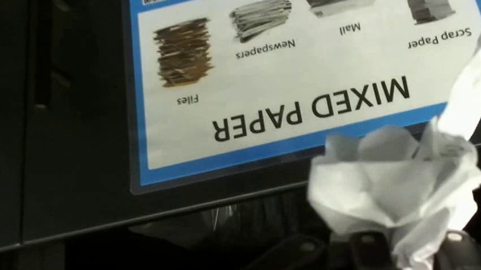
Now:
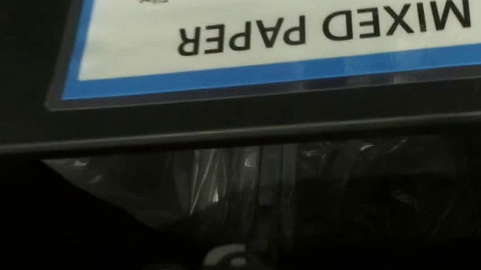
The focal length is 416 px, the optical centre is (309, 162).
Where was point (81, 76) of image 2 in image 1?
[150, 167]
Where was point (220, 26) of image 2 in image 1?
[241, 116]
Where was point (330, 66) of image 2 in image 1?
[322, 136]
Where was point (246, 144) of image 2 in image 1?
[271, 195]
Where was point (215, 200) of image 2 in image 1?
[230, 214]
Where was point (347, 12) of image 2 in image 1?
[327, 95]
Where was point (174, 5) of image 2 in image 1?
[204, 103]
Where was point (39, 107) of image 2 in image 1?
[127, 194]
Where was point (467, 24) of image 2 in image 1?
[407, 95]
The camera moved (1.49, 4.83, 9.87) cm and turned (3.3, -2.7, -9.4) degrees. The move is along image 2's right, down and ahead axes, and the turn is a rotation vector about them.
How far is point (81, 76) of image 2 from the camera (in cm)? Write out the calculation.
Match in image 1: (150, 167)
Lens distortion: small
With the camera's turn undone = (150, 167) rotated by (-3.3, 2.7, 9.4) degrees = (171, 167)
Shift in y = 167 − 76 = 91 px
Pixels from centre = 167 − 162 = 5 px
Depth = (focal length × move down − pixels from centre × move ahead) ÷ shift = (416 × 4.83 − 5 × 9.87) ÷ 91 = (2009.28 − 49.35) ÷ 91 = 1959.93 ÷ 91 = 21.5 cm
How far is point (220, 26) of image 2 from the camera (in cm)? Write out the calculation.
Match in image 1: (241, 116)
Lens distortion: small
With the camera's turn undone = (241, 116) rotated by (-3.3, 2.7, 9.4) degrees = (268, 131)
Shift in y = 131 − 26 = 105 px
Pixels from centre = 131 − 162 = -31 px
Depth = (focal length × move down − pixels from centre × move ahead) ÷ shift = (416 × 4.83 − (-31) × 9.87) ÷ 105 = (2009.28 − (-305.97)) ÷ 105 = 2315.25 ÷ 105 = 22.1 cm
